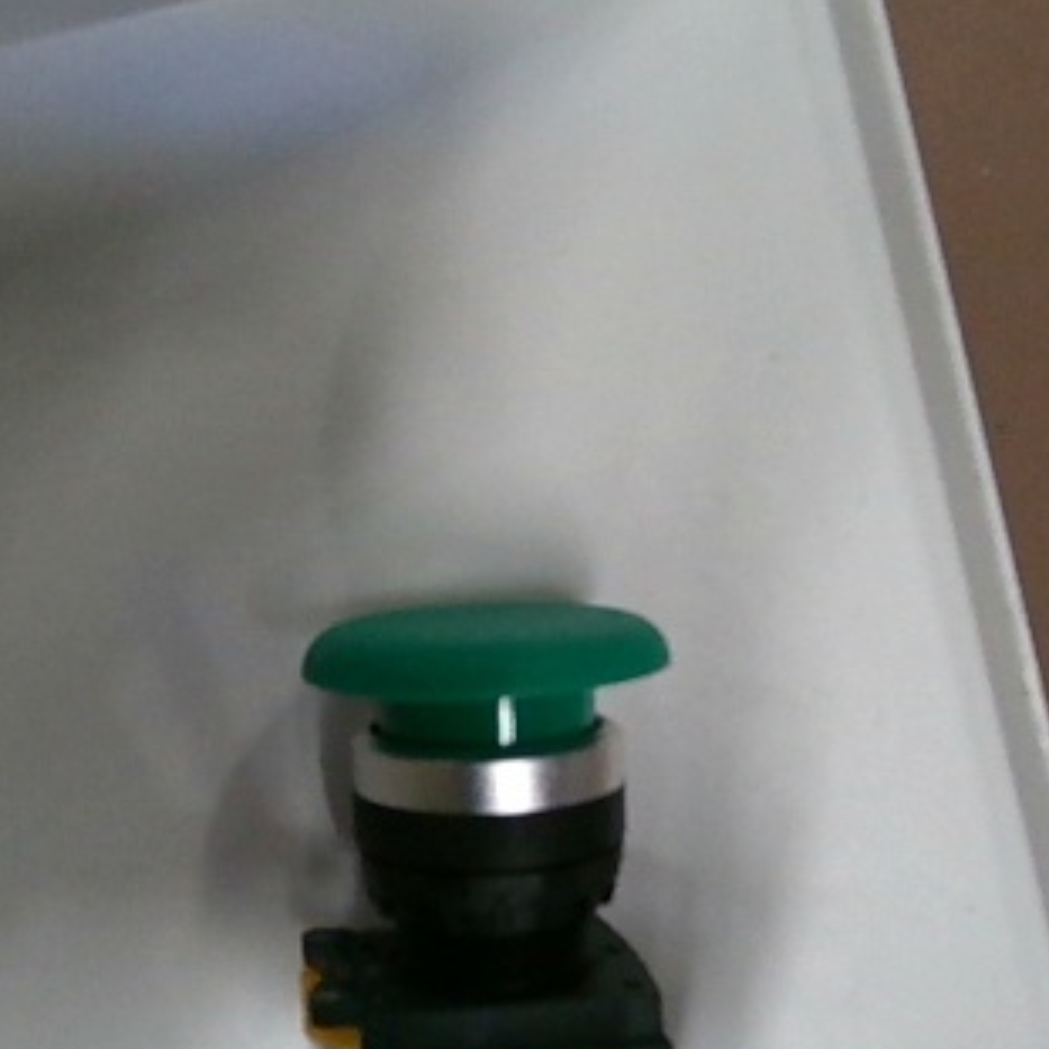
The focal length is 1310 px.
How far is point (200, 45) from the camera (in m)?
0.158
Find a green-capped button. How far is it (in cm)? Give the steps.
Position in the image: (500, 676)
Opposite edges: (312, 681), (618, 681)
Apparent size = 618 - 312 = 306 px
Physical size: about 3.2 cm
Distance = focal length * physical size / apparent size = 1310 * 3.2 / 306 = 13.7 cm
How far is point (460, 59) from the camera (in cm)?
16.2
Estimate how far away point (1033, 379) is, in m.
0.236
